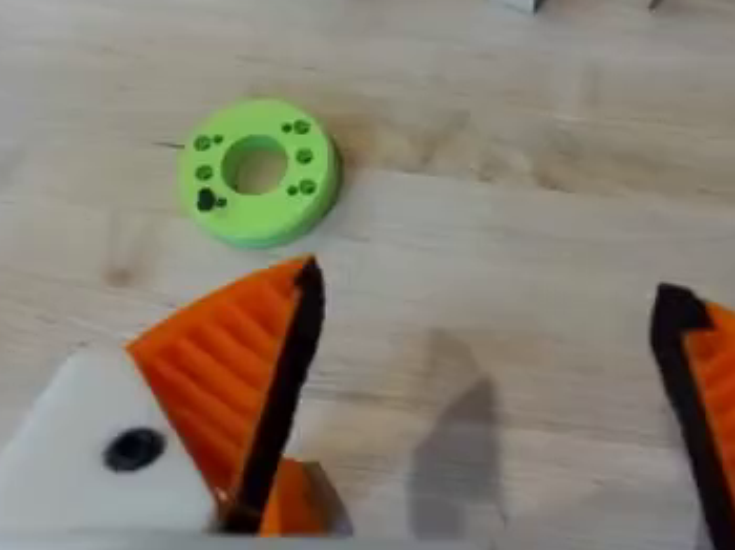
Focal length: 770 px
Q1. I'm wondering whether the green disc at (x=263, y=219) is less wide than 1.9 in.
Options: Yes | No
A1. No

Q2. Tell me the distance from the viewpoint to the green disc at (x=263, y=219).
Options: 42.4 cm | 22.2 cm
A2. 42.4 cm

